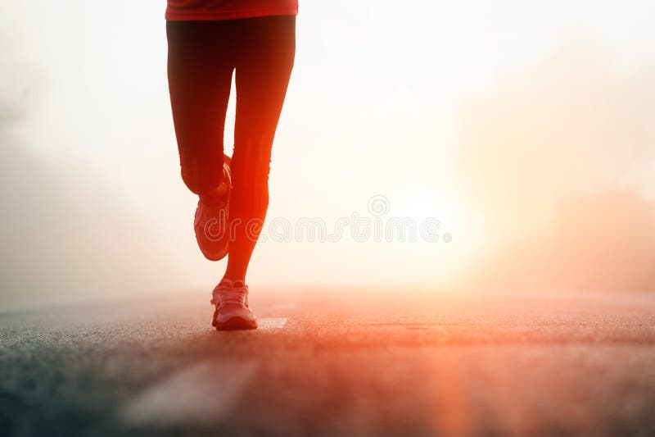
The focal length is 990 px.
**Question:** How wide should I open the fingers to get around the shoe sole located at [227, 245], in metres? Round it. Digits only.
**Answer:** 0.1

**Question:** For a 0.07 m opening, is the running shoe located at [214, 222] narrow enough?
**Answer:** No

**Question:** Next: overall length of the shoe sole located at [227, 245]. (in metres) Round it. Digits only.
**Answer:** 0.3

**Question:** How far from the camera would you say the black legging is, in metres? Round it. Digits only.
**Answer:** 2.4

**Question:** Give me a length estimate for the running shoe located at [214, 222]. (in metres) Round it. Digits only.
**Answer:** 0.3

